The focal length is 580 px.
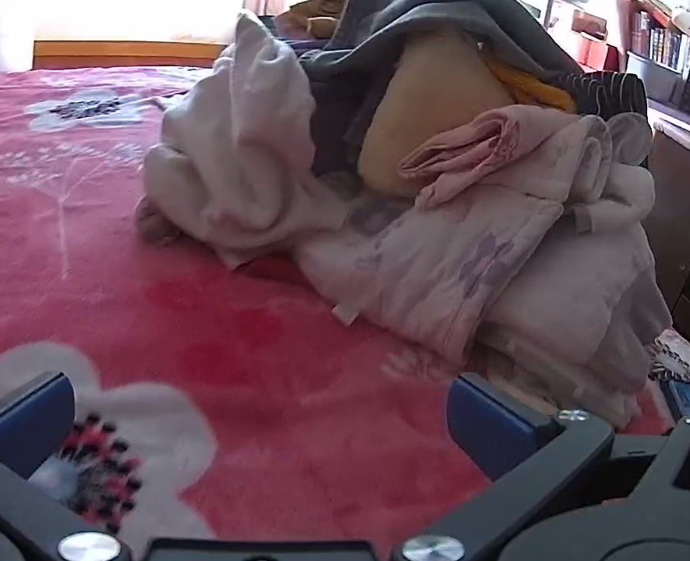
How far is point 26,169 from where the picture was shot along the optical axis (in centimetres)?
62.7

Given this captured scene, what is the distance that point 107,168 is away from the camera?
0.67m

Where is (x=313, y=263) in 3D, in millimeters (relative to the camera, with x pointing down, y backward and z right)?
(-15, -518, -28)

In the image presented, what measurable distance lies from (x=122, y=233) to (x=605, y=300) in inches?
17.51

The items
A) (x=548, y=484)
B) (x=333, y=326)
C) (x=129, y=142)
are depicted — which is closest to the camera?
(x=548, y=484)

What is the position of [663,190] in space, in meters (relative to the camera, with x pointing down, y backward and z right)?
(-0.176, -1.094, 0.685)

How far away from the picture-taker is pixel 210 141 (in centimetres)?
52.0

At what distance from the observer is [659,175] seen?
3.625ft

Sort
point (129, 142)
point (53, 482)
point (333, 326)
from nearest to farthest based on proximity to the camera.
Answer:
point (53, 482) → point (333, 326) → point (129, 142)

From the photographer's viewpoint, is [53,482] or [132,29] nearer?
[53,482]

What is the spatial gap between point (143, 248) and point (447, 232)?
28.3cm

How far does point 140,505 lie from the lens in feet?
1.03

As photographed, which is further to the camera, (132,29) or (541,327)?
(132,29)

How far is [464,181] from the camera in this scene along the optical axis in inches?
17.90

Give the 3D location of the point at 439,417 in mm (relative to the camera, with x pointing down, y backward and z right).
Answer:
(104, -432, 73)

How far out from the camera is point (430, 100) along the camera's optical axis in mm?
496

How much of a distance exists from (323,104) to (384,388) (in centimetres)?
27.6

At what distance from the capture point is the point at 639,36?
57.01 inches

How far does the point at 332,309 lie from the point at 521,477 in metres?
0.42

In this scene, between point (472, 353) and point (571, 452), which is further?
point (472, 353)

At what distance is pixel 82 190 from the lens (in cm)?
60.6

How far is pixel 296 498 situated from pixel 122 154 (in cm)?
54.0

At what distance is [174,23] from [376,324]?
10.680 ft
